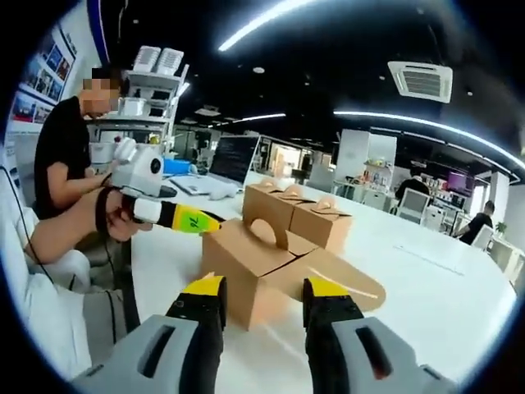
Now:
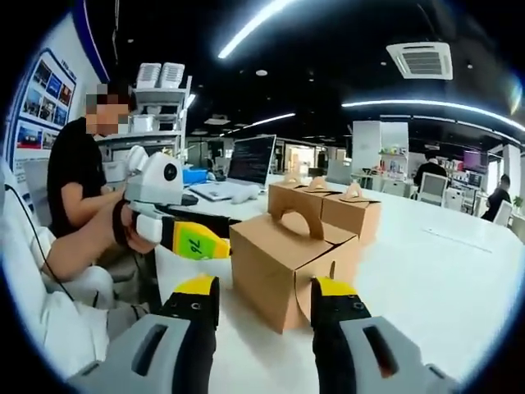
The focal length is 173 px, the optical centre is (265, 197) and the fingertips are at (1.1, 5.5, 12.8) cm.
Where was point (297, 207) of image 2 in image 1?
[267, 214]
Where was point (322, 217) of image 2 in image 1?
[291, 226]
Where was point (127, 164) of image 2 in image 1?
[118, 153]
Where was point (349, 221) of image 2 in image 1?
[316, 232]
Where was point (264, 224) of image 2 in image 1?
[235, 228]
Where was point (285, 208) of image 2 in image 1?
[256, 214]
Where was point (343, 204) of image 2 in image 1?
[313, 215]
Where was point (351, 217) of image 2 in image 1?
[318, 229]
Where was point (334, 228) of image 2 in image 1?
[299, 239]
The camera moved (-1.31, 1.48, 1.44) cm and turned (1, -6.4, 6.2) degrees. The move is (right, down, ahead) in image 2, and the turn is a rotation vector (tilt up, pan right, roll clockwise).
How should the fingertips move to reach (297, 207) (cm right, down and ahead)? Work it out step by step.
In image 1: (267, 214)
Lens distortion: small
Corrected for the turn = (267, 214) rotated by (-1, 6.4, -6.2) degrees = (288, 216)
Disparity in x = 288 - 297 = -9 px, too small to triangulate
Estimated depth ≈ 16.0 cm
Right of the camera = (x - centre x) × depth / focal length = (297 - 265) × 16.0 / 173 = 3.0 cm
Down from the camera = (y - centre y) × depth / focal length = (207 - 197) × 16.0 / 173 = 0.9 cm
From the fingertips = (right, down, depth) - fingertips = (3.0, 0.9, 16.0) - (1.1, 5.5, 12.8) = (1.9, -4.6, 3.2) cm
Between the fingers? no
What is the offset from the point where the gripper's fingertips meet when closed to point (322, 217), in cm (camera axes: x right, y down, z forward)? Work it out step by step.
In image 1: (291, 226)
Lens distortion: small
Corrected for the turn = (291, 226) rotated by (-1, 6.4, -6.2) degrees = (315, 226)
Disparity in y = 226 - 217 = 9 px, too small to triangulate
Estimated depth ≈ 33.8 cm
Right of the camera ≈ 11.7 cm
Down from the camera ≈ 4.0 cm
From the fingertips = (right, down, depth) - fingertips = (11.7, 4.0, 33.8) - (1.1, 5.5, 12.8) = (10.6, -1.5, 21.0) cm
Between the fingers? no
